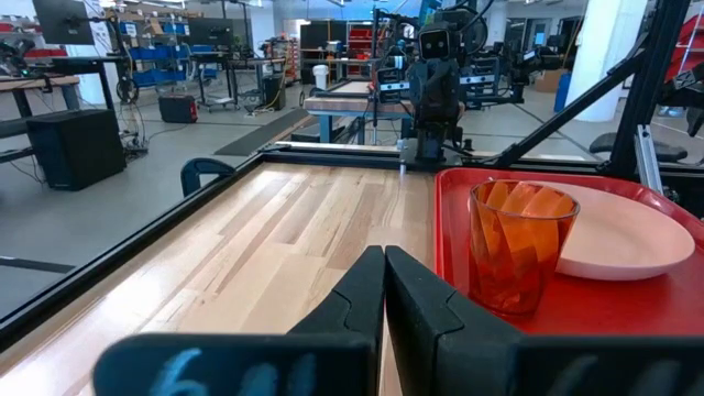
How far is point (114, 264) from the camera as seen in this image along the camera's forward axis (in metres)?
0.418

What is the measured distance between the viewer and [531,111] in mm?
4493

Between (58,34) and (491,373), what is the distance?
4.497 m

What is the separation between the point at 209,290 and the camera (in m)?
0.382

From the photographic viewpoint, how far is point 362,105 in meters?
1.718

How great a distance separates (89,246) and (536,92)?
5399 millimetres

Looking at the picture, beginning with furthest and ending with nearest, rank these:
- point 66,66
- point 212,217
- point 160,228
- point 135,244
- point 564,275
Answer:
point 66,66 > point 212,217 > point 160,228 > point 135,244 > point 564,275

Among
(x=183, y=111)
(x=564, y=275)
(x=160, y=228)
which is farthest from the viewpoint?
(x=183, y=111)

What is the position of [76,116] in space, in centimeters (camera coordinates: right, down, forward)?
(-222.2, -67.9, 281.4)

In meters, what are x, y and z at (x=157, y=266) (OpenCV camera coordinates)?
(-0.236, 0.079, 0.424)

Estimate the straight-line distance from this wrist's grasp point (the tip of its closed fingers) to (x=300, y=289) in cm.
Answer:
29.3

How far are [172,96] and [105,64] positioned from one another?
1204 mm

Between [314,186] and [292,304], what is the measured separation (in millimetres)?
330

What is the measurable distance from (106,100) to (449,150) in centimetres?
424.1

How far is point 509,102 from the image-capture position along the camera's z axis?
174.4cm

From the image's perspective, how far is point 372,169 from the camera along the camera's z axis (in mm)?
753

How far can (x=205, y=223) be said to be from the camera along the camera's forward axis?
527 millimetres

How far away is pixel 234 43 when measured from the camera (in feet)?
16.139

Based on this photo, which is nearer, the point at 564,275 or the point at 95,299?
the point at 95,299

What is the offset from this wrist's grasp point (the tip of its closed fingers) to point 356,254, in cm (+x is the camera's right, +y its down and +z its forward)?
(-0.7, 4.8, 34.0)

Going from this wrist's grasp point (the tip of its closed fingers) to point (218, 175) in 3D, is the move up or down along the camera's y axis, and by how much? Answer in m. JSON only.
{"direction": "up", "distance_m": 0.067}

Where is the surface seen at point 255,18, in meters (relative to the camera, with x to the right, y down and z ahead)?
(-1.371, -2.540, 4.915)

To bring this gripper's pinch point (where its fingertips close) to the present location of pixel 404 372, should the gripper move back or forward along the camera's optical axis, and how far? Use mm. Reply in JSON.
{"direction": "back", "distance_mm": 28}

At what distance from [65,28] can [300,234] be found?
419.2 centimetres

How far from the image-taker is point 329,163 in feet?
2.559

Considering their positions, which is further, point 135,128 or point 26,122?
point 135,128

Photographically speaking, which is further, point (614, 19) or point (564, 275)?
point (614, 19)
